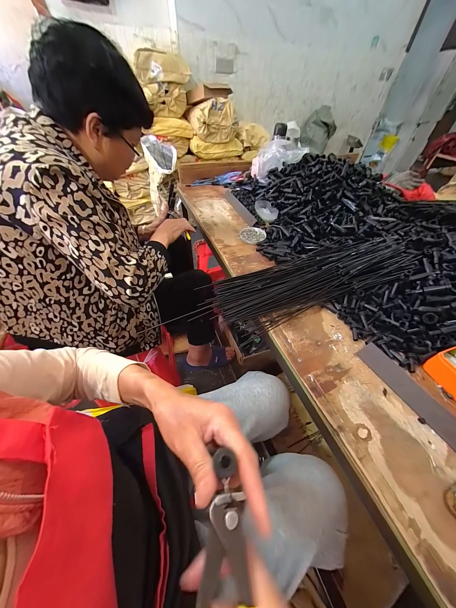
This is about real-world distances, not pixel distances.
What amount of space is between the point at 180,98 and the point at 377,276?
2.213 m

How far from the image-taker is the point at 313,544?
306mm

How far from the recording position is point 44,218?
40.1cm

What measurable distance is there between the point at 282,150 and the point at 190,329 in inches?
39.31

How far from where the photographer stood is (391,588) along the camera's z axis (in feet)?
2.174

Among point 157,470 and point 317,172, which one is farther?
point 317,172

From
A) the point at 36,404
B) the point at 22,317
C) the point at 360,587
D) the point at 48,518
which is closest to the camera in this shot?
the point at 48,518

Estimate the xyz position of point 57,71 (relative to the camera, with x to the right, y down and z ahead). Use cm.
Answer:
(-32.3, -44.2, 39.3)

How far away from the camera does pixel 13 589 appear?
0.138 metres

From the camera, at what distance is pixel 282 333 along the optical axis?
1.526 ft

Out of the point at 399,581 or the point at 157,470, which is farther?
the point at 399,581

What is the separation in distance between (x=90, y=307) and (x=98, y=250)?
0.207 m

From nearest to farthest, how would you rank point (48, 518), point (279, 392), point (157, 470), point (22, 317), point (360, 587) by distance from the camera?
point (48, 518) < point (157, 470) < point (279, 392) < point (22, 317) < point (360, 587)

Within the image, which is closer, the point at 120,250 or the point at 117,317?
the point at 120,250

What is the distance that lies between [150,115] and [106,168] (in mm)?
167

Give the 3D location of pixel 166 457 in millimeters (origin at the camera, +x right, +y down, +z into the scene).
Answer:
(-109, 272, 369)

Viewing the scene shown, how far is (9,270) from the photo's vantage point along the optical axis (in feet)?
1.528

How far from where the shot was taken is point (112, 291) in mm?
460

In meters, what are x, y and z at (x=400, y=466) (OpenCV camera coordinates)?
(0.256, 0.242, 0.308)

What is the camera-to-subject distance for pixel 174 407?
223mm

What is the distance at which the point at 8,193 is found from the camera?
38.9 centimetres

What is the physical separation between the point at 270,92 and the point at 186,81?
30.73 inches

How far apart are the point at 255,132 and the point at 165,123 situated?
779 millimetres
